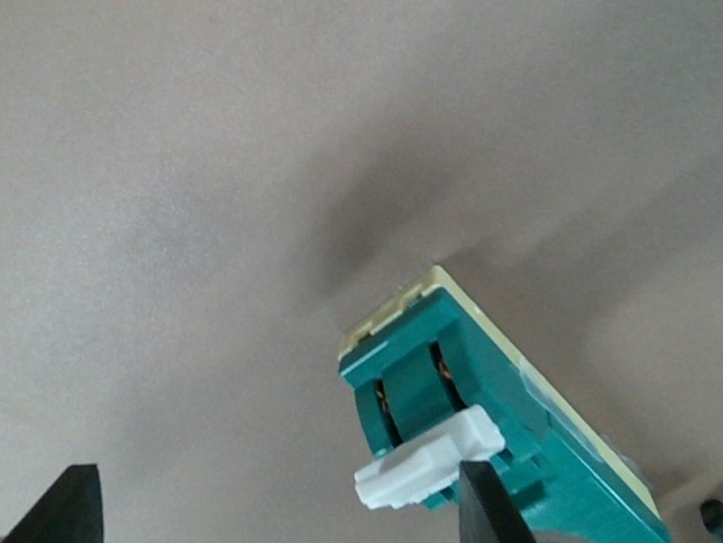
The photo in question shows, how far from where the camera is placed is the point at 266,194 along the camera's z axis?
197mm

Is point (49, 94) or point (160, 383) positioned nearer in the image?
point (49, 94)

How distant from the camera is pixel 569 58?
6.88 inches

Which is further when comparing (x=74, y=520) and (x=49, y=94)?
(x=49, y=94)

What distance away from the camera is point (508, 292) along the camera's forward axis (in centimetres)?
20.4

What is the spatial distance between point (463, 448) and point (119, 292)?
134 mm

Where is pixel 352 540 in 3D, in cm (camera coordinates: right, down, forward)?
(-0.4, 11.1, 25.3)

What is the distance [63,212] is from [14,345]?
64 mm

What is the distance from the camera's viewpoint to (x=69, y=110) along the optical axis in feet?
0.63

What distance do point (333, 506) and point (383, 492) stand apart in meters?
0.09

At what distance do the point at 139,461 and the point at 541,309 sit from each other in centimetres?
17.0

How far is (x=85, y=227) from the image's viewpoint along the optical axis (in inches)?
8.16

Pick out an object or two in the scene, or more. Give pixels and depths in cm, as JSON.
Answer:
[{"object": "white lever", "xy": [428, 461], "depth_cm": 16.2}]

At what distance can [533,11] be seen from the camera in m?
0.17

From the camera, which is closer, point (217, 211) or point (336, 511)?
point (217, 211)

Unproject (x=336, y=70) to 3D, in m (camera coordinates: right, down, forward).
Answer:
(-0.008, -0.061, 0.181)

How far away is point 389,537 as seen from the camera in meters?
0.25

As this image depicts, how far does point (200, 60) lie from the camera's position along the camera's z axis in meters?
0.18
